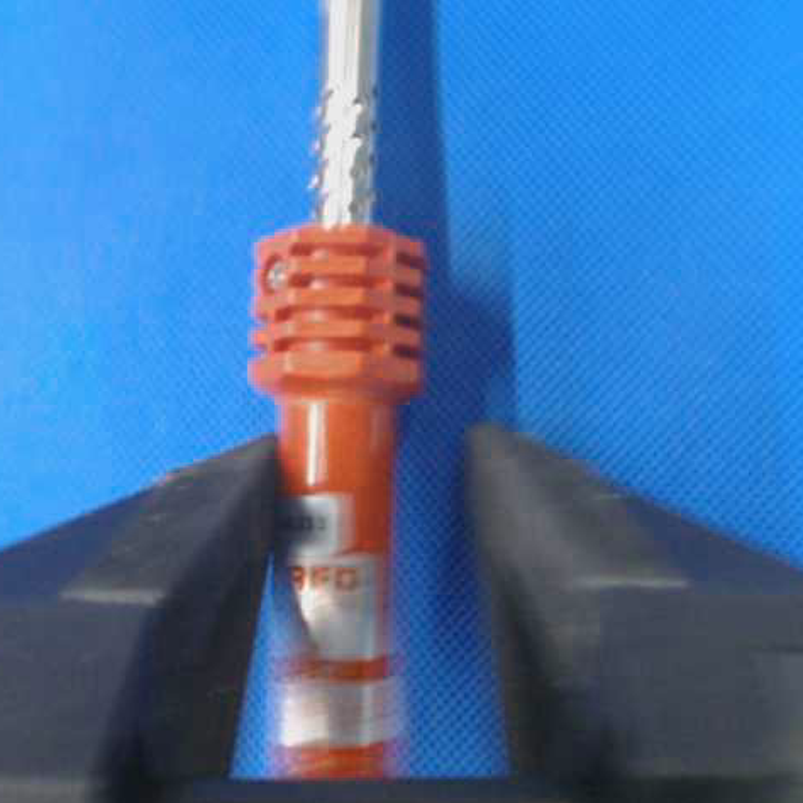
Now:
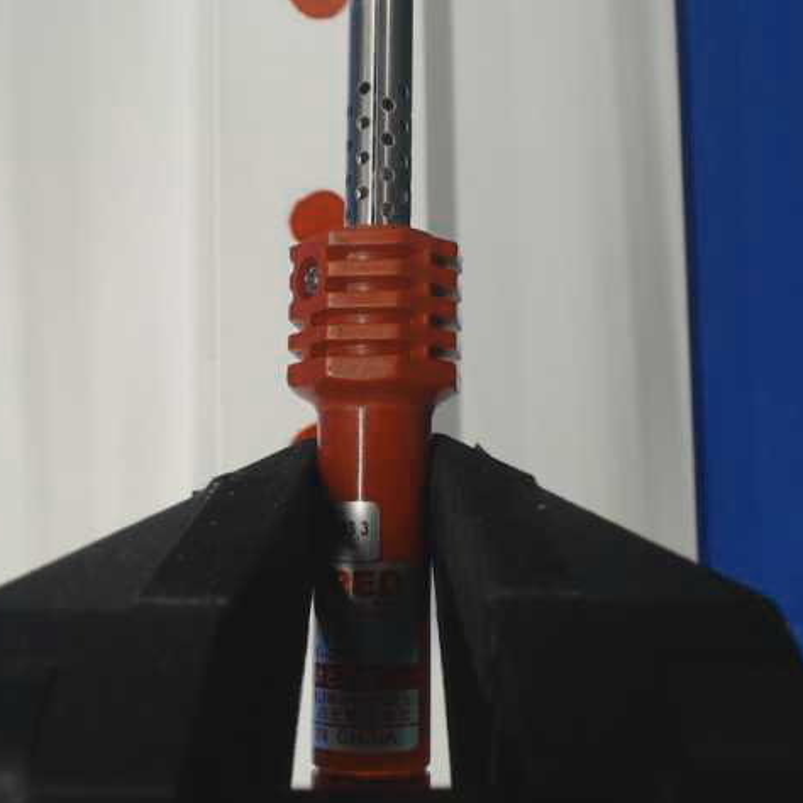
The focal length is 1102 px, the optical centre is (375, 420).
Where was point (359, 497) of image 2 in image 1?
moved
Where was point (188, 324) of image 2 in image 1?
out of view
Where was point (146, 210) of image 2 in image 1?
out of view
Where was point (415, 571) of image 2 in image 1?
moved
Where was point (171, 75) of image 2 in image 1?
out of view
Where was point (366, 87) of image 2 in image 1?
moved
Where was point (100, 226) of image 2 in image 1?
out of view
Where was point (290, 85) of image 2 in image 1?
out of view
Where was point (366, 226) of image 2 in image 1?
moved
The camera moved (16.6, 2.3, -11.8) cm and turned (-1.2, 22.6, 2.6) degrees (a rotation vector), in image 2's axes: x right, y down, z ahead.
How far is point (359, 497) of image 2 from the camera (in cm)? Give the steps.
Match in image 1: it moved, so can't triangulate
Depth by eye ~ 14.5 cm
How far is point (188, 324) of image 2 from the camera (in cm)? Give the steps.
Match in image 1: out of view, so can't triangulate
Depth by eye ~ 30.6 cm
